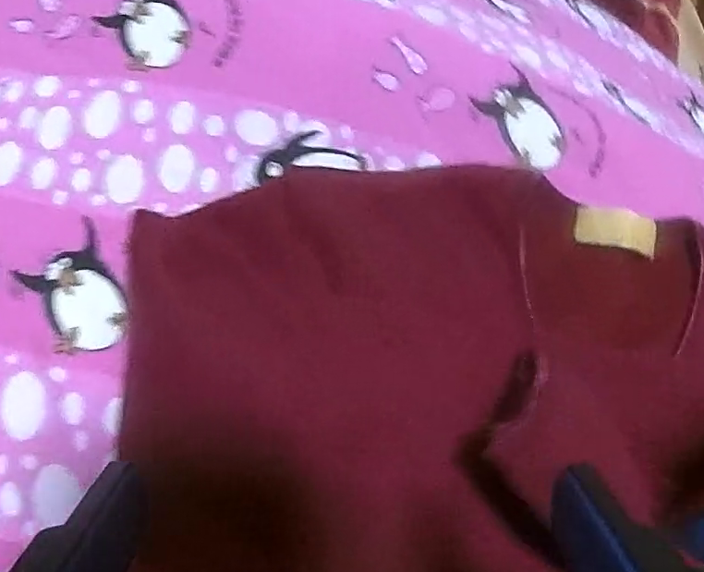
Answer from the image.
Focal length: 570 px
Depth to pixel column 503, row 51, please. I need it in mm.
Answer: 288 millimetres
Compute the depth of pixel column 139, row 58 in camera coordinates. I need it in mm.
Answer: 244 millimetres
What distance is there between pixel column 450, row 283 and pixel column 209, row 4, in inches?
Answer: 7.0 inches
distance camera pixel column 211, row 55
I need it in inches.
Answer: 9.8 inches
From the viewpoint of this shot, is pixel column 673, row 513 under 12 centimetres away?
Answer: nope
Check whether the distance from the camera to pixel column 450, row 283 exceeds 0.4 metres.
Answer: nope
